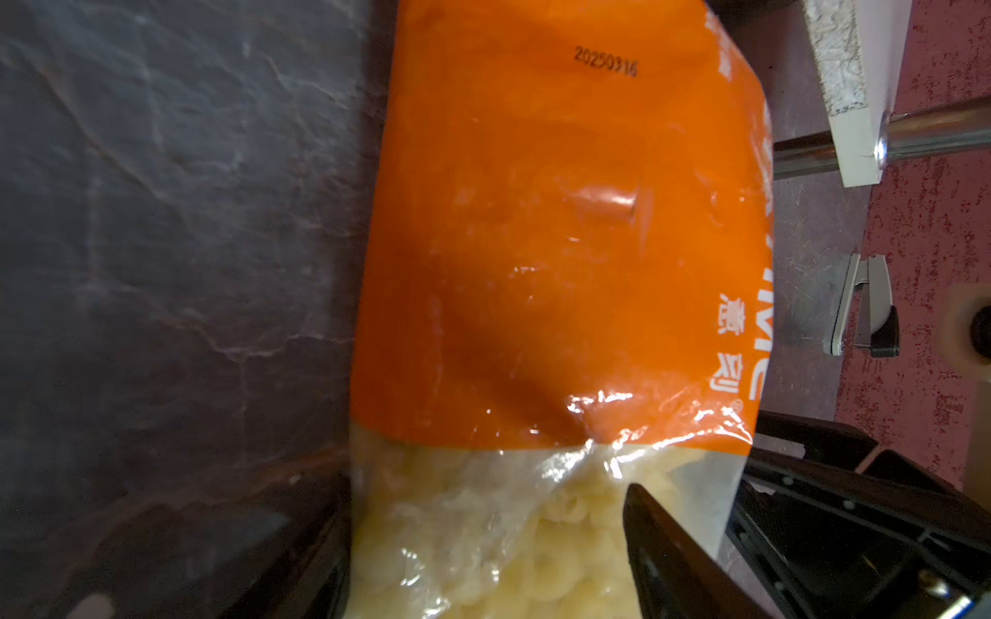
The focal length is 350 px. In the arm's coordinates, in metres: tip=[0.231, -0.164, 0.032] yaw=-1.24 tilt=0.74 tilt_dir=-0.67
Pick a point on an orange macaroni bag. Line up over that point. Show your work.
Orange macaroni bag: at (562, 344)
Where the gripper would land: (489, 508)
Gap right in the image ≈ 0.015 m
Gap up in the image ≈ 0.041 m
Image right, in the arm's axes = (cos(yaw), sin(yaw)) = (cos(-1.24), sin(-1.24)) = (0.325, -0.946)
Image up, in the arm's axes = (-sin(yaw), cos(yaw)) = (0.946, 0.325)
Move = gap right × image right + gap up × image up = 0.015 × (0.325, -0.946) + 0.041 × (0.946, 0.325) = (0.044, -0.001) m
Target = tip + move = (0.231, -0.164) + (0.044, -0.001) = (0.275, -0.165) m
Length of the move = √(0.044² + (-0.001)²) = 0.044 m
Lined up before the move (within 0.02 m)? 0.044 ≥ 0.02, so no
